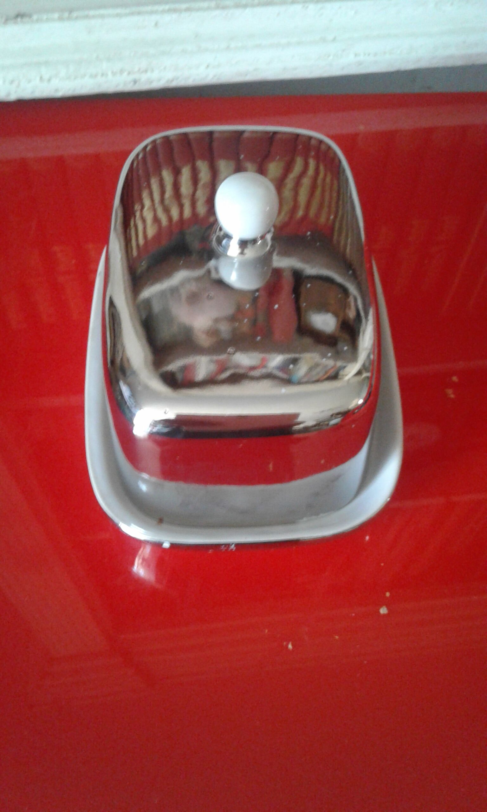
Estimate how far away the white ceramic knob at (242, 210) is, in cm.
21.3
